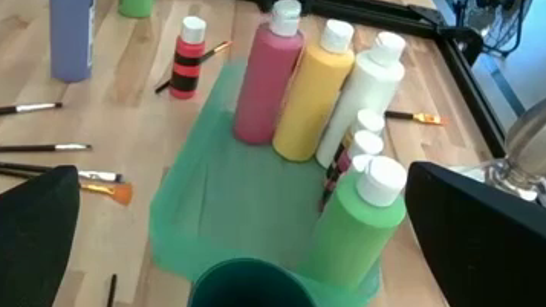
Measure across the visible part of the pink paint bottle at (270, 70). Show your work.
Actual size ≈ 4.3 cm
Edge pixels: (249, 63), (289, 77)
Size in pixels = √((289 − 249)² + (77 − 63)²) = 42 px
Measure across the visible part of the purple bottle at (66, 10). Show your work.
Actual size ≈ 4.7 cm
Edge pixels: (49, 10), (94, 10)
Size in pixels = 94 − 49 = 45 px
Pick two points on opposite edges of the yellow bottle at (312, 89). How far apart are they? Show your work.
Actual size ≈ 4.5 cm
Edge pixels: (293, 81), (335, 99)
Size in pixels = √((335 − 293)² + (99 − 81)²) = 46 px
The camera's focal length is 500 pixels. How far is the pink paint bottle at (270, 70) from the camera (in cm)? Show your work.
Depth = focal length × actual size / size in pixels = 500 × 4.3 / 42 = 51.2 cm
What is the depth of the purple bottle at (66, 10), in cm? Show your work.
Depth = focal length × actual size / size in pixels = 500 × 4.7 / 45 = 52.2 cm
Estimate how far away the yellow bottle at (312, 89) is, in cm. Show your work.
Depth = focal length × actual size / size in pixels = 500 × 4.5 / 46 = 48.9 cm
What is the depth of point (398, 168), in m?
0.326
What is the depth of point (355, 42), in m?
0.795
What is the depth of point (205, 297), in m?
0.322
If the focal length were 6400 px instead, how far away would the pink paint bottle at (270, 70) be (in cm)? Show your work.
Depth = focal length × actual size / size in pixels = 6400 × 4.3 / 42 = 655.2 cm
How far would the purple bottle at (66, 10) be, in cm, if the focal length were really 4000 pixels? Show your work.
Depth = focal length × actual size / size in pixels = 4000 × 4.7 / 45 = 417.8 cm
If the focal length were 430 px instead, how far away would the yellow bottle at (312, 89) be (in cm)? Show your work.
Depth = focal length × actual size / size in pixels = 430 × 4.5 / 46 = 42.1 cm
